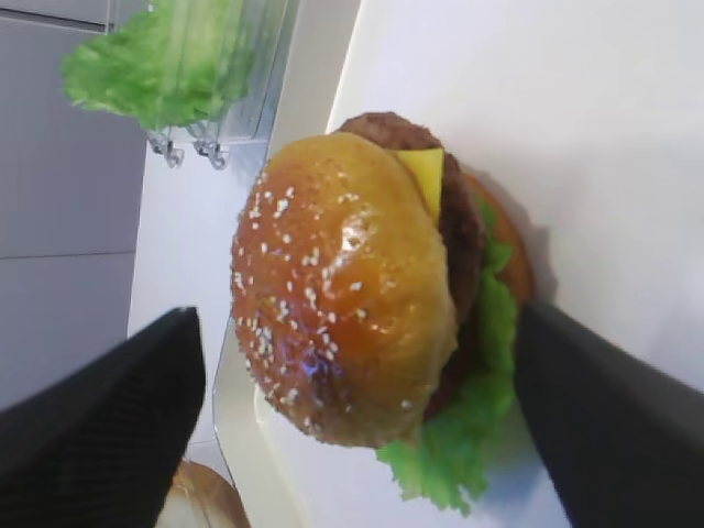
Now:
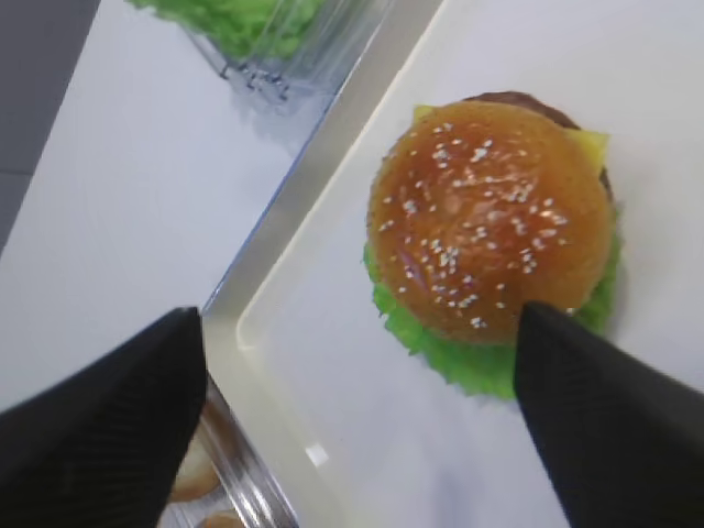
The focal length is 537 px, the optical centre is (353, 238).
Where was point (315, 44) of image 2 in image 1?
[241, 98]
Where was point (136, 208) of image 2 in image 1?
[185, 280]
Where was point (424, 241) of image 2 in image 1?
[248, 321]
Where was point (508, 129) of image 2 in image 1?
[313, 168]
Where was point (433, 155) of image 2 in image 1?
[251, 214]
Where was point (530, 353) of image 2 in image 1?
on the gripper
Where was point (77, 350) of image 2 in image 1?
hidden
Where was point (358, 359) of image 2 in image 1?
hidden
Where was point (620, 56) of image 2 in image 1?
[523, 34]
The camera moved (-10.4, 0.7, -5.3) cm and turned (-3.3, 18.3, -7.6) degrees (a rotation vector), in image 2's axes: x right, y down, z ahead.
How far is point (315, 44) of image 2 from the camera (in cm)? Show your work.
Same point in image 1: (241, 98)
Lens distortion: small
Without the rotation = (241, 98) rotated by (3.3, -18.3, 7.6) degrees = (64, 16)
Disparity in x = 64 - 315 = -251 px
Pixels from centre = 64 - 353 = -289 px
Depth = (focal length × move right - pixels from centre × move ahead) / disparity = (537 × (-10.4) - (-289) × (-5.3)) / (-251) = (-5584.8 - 1531.7) / (-251) = -7116.5 / (-251) = 28.4 cm
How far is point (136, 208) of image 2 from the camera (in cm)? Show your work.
Same point in image 1: (185, 280)
Lens distortion: small
Without the rotation = (185, 280) rotated by (3.3, -18.3, 7.6) degrees = (-34, 214)
Disparity in x = -34 - 136 = -170 px
Pixels from centre = -34 - 353 = -387 px
Depth = (focal length × move right - pixels from centre × move ahead) / disparity = (537 × (-10.4) - (-387) × (-5.3)) / (-170) = (-5584.8 - 2051.1) / (-170) = -7635.9 / (-170) = 44.9 cm
